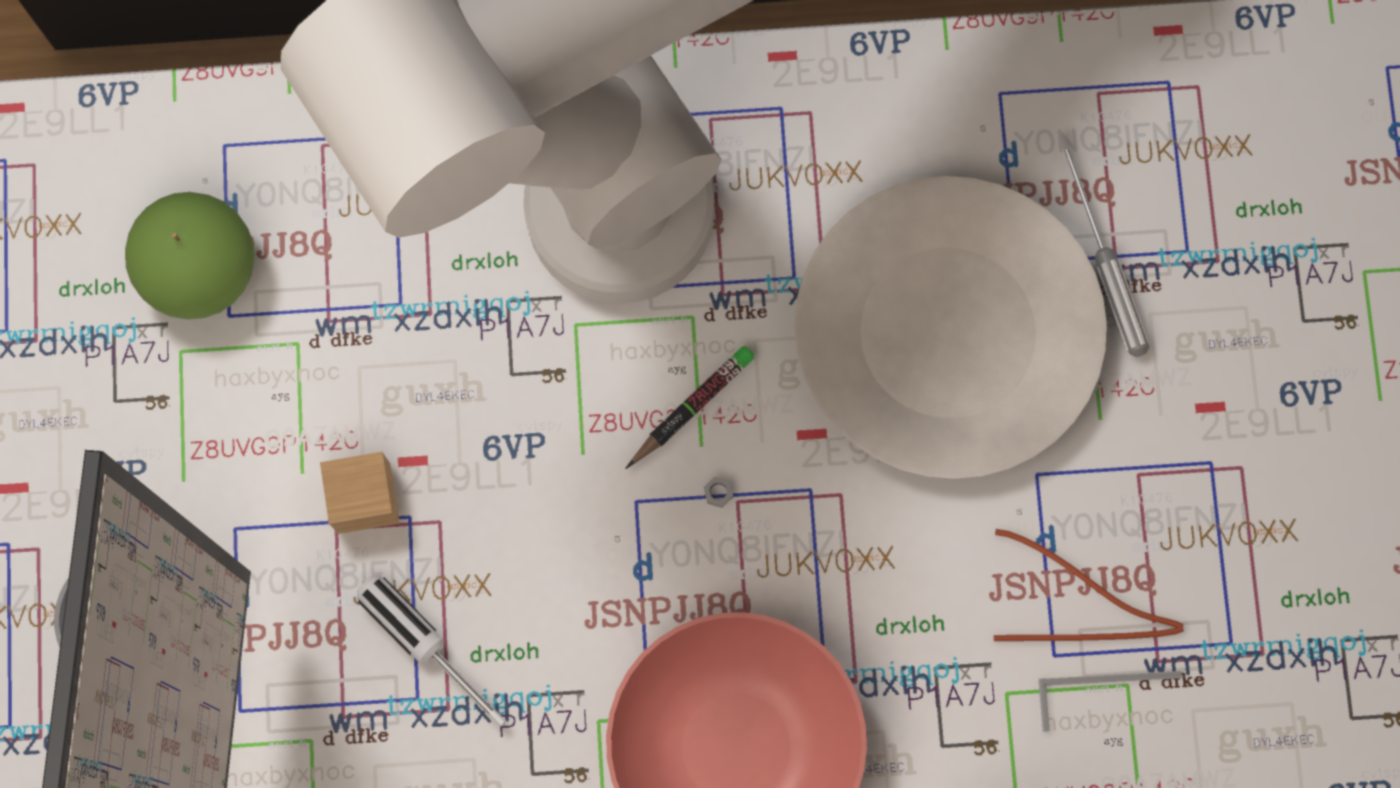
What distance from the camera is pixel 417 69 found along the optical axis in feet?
3.90

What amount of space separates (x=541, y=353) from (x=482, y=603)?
0.16 metres

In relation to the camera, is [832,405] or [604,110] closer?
[604,110]

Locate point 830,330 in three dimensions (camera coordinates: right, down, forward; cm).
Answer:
(8.0, -3.9, 157.9)

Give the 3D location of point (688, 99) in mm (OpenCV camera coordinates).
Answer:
(-7, -186, 1625)

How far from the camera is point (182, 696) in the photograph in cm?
131.8

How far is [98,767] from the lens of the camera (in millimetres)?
1156

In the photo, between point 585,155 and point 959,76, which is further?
point 959,76

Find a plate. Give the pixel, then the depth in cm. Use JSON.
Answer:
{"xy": [950, 327], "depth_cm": 158.7}

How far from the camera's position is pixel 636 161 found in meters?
1.40

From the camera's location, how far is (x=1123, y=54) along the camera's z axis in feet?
5.34

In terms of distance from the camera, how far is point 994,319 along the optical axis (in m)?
1.59

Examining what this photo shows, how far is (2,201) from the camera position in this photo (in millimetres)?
1615

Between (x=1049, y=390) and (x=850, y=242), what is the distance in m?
0.15

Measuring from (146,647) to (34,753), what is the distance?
34.9cm

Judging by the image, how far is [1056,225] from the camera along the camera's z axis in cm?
158.2

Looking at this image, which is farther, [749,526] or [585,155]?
[749,526]

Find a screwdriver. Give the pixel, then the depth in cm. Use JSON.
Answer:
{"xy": [1113, 280], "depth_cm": 158.2}

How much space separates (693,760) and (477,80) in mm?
505
